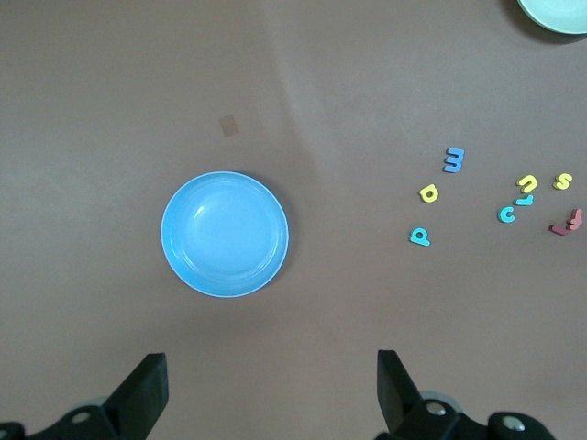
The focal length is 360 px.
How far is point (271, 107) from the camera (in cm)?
54.4
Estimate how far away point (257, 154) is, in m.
0.554
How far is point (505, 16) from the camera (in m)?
0.521
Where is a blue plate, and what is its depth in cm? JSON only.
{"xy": [225, 233], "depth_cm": 56.8}
